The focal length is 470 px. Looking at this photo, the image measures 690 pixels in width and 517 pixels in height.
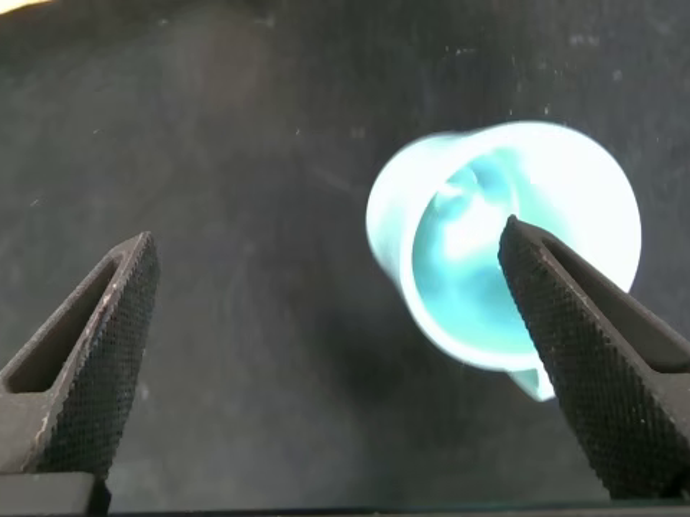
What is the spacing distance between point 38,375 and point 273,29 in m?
0.185

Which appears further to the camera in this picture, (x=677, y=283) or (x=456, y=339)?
(x=677, y=283)

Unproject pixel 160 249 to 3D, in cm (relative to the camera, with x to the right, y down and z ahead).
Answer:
(-9.3, -0.5, 22.5)

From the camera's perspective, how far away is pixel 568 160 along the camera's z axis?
159 mm

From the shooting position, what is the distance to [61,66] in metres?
0.197

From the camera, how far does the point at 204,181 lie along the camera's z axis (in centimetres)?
22.0

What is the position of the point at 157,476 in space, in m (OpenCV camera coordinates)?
(-0.108, 0.125, 0.256)

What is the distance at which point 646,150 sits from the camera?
253mm

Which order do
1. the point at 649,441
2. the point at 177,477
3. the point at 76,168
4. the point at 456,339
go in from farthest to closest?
the point at 177,477
the point at 76,168
the point at 456,339
the point at 649,441

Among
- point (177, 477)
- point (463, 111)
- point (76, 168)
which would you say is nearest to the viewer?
point (76, 168)

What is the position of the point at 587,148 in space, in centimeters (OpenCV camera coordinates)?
(7.2, -3.3, 14.8)

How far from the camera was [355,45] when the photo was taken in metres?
0.217

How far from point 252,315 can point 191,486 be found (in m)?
0.112

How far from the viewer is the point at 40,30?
0.192 m

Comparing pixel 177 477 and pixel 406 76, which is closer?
pixel 406 76

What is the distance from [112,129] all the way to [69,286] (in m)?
0.083

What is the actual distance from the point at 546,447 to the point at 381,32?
0.827ft

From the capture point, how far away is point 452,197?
9.13 inches

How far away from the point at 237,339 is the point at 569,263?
0.177 metres

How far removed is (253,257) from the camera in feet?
0.766

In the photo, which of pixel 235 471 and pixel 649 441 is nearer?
pixel 649 441

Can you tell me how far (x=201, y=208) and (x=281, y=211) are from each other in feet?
0.128

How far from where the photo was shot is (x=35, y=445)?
62 mm
